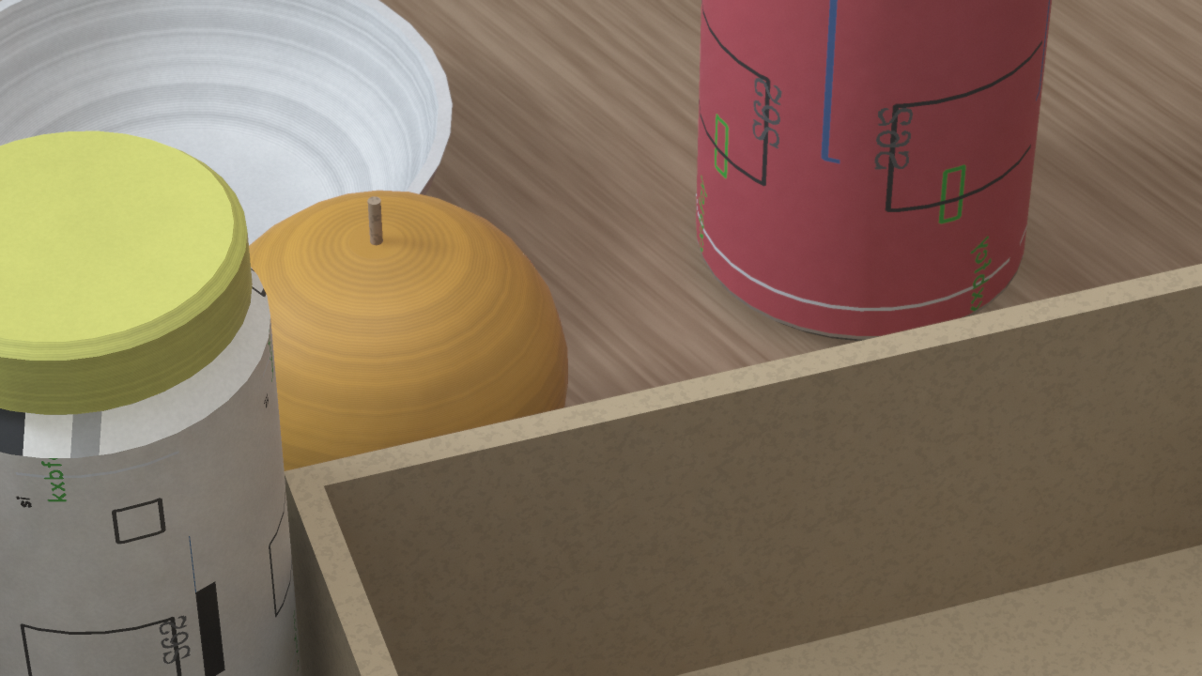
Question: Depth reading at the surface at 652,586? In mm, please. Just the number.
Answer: 626

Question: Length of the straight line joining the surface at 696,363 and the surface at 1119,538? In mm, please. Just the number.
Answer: 106

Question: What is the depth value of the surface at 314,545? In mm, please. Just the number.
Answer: 570

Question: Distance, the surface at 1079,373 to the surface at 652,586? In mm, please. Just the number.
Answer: 91

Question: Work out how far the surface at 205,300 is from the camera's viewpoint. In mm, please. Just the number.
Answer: 507

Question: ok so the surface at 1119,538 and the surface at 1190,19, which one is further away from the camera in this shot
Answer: surface at 1190,19

